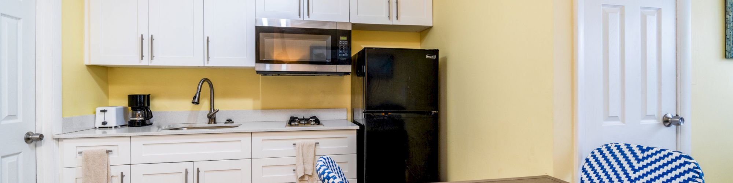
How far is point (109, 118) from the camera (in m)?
2.504
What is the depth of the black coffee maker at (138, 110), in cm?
260.4
